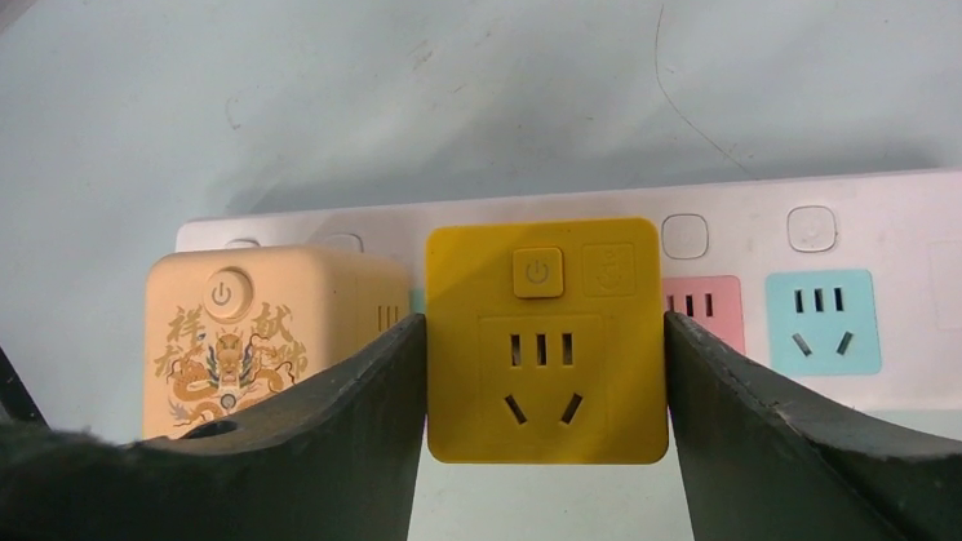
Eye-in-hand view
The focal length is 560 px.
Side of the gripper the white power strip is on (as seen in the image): right
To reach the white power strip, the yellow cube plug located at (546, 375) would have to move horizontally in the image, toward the right.
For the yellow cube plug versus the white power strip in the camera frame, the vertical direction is down.
